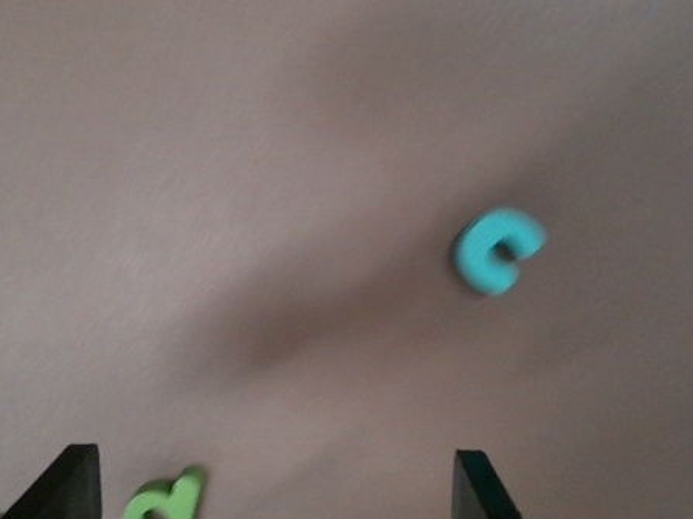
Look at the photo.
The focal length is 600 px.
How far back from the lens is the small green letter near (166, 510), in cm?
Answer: About 21.2 cm
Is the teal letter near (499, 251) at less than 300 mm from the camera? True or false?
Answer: True
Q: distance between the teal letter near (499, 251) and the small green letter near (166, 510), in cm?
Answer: About 14.8 cm
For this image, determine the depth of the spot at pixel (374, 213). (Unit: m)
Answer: About 0.201 m
